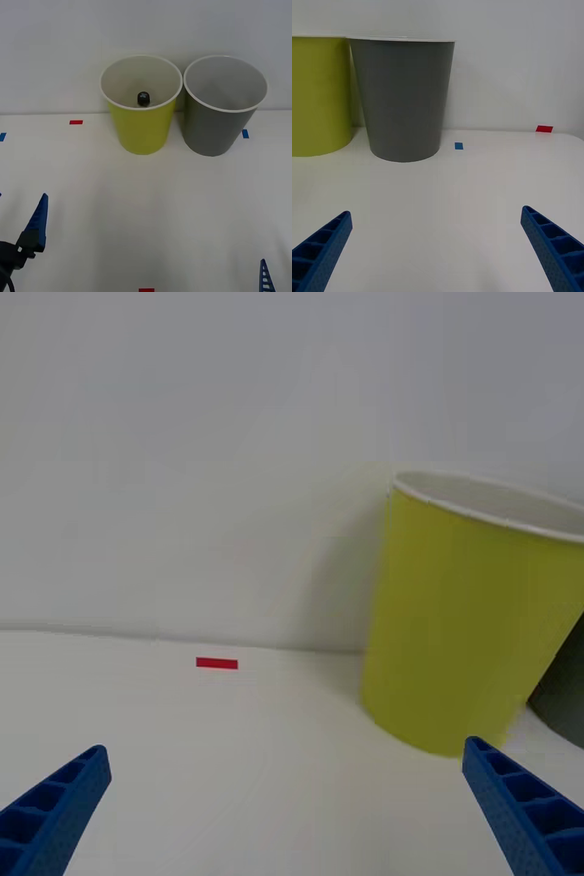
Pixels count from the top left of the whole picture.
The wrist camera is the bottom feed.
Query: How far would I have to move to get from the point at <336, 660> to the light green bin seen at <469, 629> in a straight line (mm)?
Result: 220 mm
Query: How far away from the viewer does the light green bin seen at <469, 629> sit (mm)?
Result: 386 mm
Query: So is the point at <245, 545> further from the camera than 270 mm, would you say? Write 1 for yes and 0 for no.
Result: 1
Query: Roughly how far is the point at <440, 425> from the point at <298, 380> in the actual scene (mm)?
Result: 152 mm
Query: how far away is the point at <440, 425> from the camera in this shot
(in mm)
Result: 495 mm
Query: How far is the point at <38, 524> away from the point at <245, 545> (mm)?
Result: 206 mm
